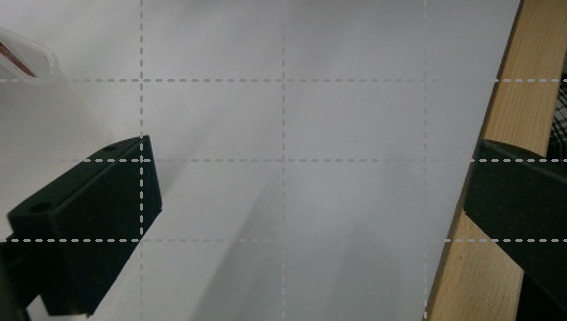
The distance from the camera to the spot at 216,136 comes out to 16.1 centimeters.
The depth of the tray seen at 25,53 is 13.2 centimeters.
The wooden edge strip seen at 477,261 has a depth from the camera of 12.0 centimeters.
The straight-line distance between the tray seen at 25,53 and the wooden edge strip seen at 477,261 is 20.1 centimeters.
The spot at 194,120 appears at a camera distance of 16.8 centimeters.
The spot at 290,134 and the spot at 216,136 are 3.8 centimeters apart.
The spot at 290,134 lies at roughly 15.7 centimeters from the camera.
